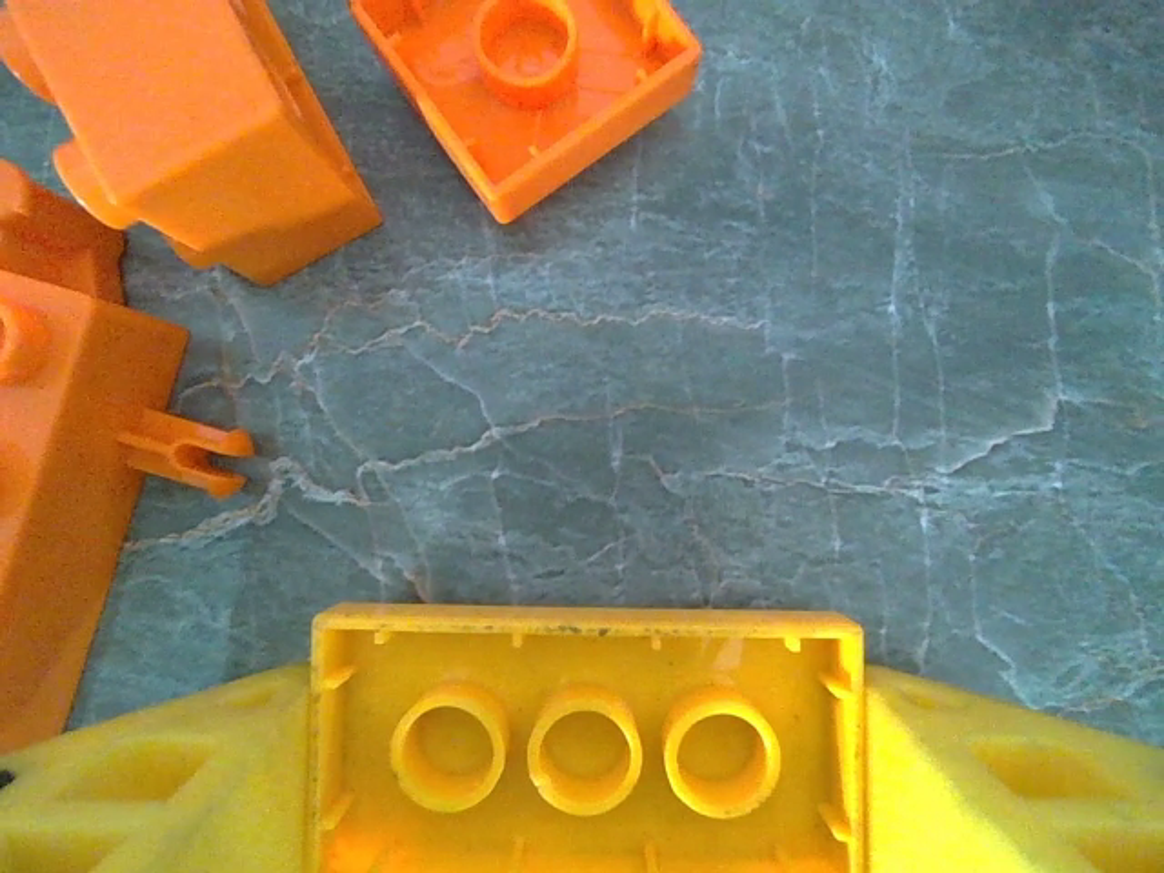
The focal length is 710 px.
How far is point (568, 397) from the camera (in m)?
0.10
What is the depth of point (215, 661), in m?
0.10
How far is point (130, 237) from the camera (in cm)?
9.9
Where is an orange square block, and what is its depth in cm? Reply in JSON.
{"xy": [528, 90], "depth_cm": 8.7}
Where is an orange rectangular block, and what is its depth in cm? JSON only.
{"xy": [208, 144], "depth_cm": 6.8}
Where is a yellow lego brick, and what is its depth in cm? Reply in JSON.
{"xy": [515, 741], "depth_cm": 8.7}
